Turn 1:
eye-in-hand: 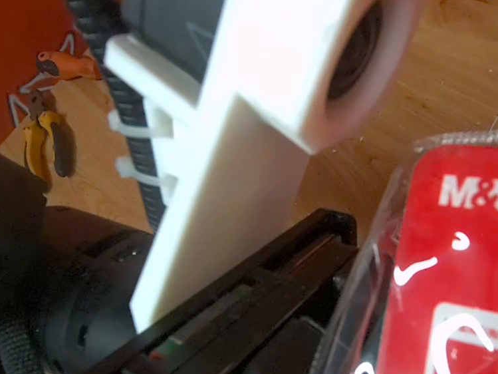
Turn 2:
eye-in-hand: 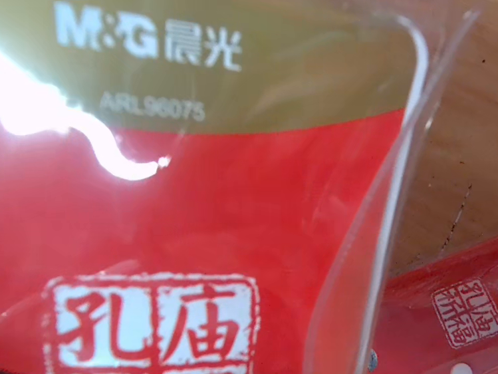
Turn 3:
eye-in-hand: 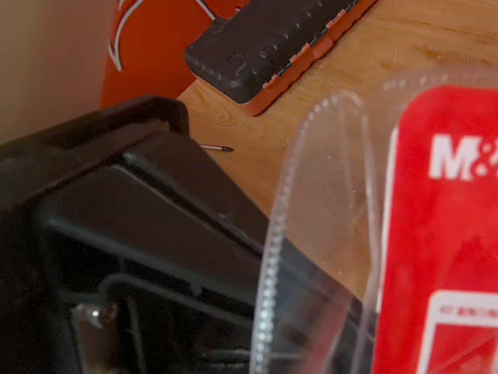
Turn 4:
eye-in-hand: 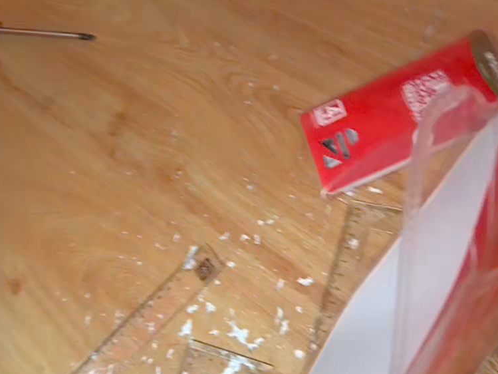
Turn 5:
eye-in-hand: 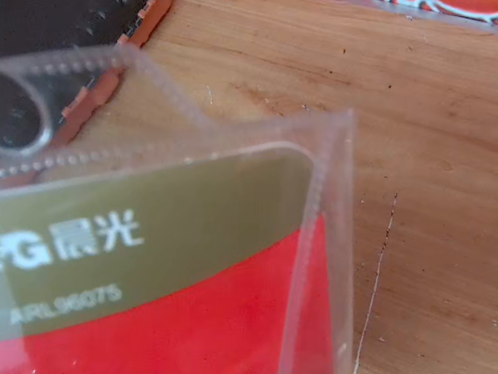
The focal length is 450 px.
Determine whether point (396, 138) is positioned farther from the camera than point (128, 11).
No.
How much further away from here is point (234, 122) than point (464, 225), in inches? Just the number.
4.7
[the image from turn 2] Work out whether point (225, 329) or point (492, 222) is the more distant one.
point (492, 222)
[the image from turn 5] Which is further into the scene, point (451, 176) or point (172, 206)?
point (451, 176)
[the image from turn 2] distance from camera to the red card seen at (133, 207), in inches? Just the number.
3.3
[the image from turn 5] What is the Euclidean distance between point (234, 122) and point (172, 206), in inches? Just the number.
15.3
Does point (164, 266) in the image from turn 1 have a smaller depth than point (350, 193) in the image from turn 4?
Yes.
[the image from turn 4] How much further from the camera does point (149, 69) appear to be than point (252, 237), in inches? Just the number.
5.1
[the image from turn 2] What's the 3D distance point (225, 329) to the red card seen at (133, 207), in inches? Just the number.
1.1
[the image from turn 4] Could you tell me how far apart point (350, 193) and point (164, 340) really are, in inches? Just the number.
7.1
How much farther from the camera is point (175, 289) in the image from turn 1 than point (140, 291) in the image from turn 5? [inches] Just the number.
1.4
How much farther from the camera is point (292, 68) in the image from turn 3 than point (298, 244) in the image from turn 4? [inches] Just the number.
11.1
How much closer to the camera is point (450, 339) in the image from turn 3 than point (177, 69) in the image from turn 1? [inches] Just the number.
1.2
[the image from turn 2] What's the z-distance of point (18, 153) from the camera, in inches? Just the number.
3.2
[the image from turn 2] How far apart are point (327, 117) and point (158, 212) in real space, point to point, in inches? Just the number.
1.3
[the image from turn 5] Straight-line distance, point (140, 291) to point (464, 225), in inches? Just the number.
12.7
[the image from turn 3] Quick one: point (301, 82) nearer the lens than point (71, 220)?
No.
